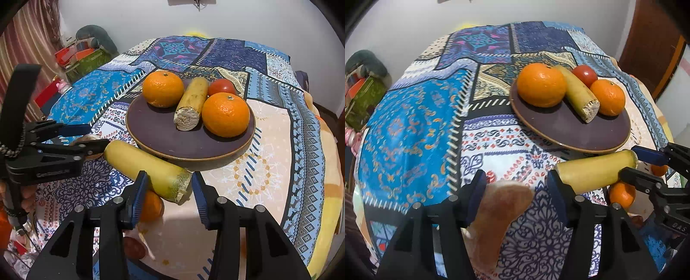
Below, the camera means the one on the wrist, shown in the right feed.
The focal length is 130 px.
I'm checking: the red tomato near (x=585, y=74) further than 9cm from the camera? Answer in JSON.
Answer:
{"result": true}
Estimate depth: the blurred brown-and-cream fruit near (x=502, y=211). I need it in cm. Answer in JSON.
Answer:
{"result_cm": 10.4}
i need the depth for the dark purple plate near (x=571, y=133)
I need it in cm. Answer in JSON.
Answer:
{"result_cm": 15.3}
the camera and the spot at (x=494, y=135) more than 10cm apart? Answer in JSON.
Answer:
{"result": true}
Let me know the depth of the spot at (x=558, y=95). I need it in cm. Answer in JSON.
Answer:
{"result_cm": 15.4}
Give me the range from the camera to the spot at (x=550, y=151). I need it in cm. Answer in JSON.
Answer:
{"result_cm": 15.2}
From this vantage point, how far off is the spot at (x=440, y=108), in cm? Answer in JSON.
Answer:
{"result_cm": 18.5}
Check if the spot at (x=582, y=131) is closer to camera than the spot at (x=586, y=173). Answer in JSON.
Answer:
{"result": false}
